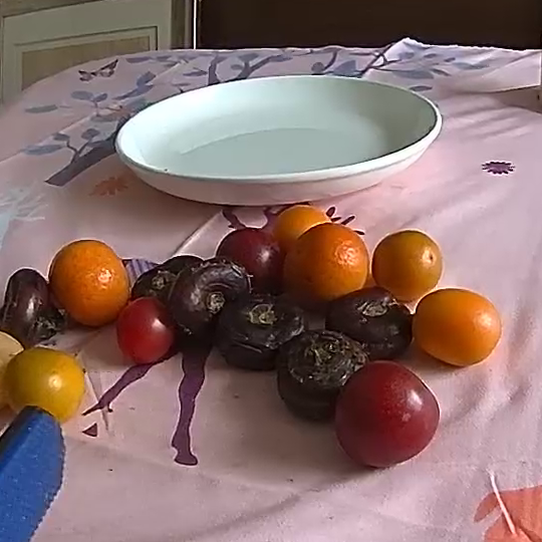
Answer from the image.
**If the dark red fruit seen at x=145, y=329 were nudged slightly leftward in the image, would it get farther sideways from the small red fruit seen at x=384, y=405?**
yes

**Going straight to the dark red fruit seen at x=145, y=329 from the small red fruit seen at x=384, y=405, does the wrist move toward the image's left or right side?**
left

